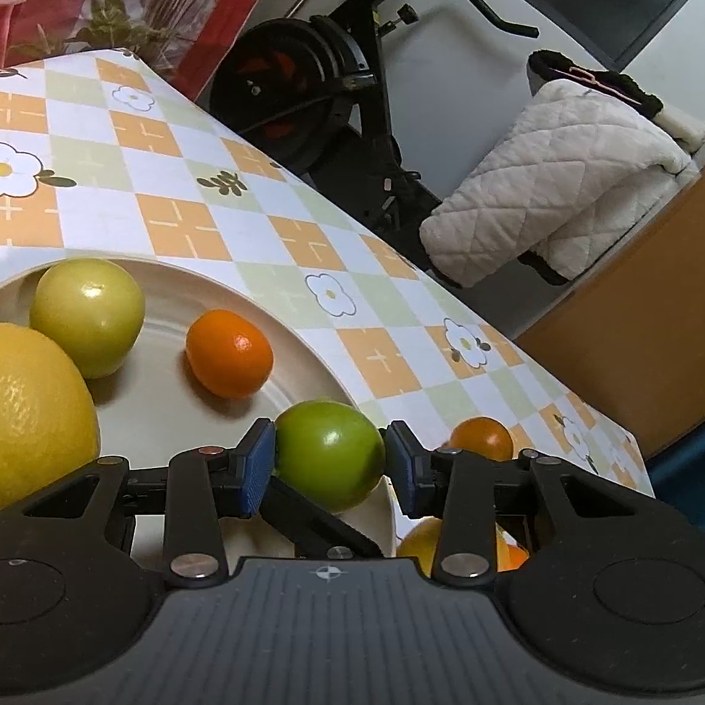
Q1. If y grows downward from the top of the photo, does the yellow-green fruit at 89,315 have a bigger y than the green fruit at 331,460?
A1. No

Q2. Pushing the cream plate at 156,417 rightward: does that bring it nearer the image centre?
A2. Yes

